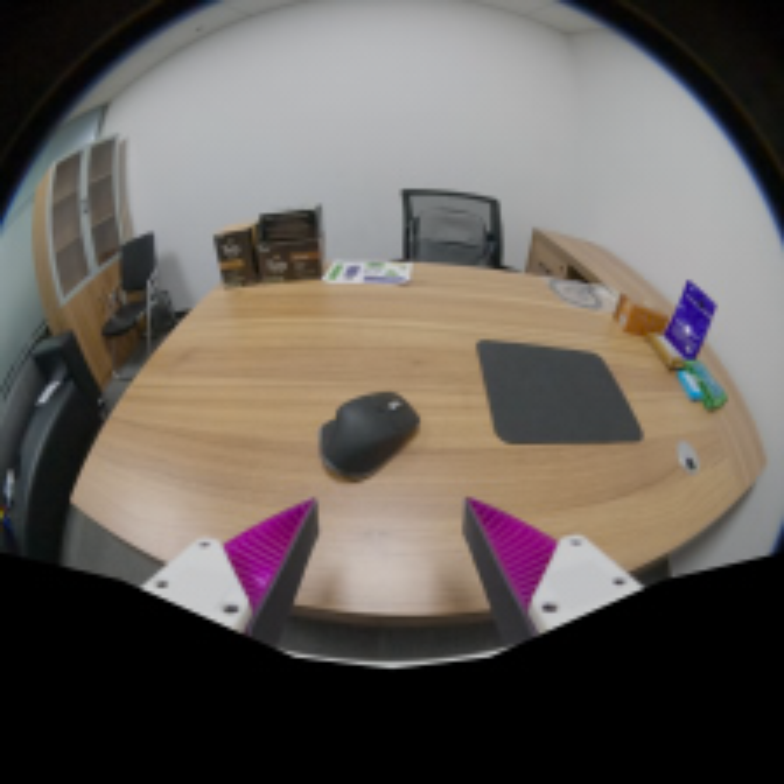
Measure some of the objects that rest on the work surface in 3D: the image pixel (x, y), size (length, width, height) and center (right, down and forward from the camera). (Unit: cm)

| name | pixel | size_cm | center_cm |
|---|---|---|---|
| black computer mouse | [365, 432] | [10.7, 6.5, 5.0] | [-2.3, 4.4, 31.5] |

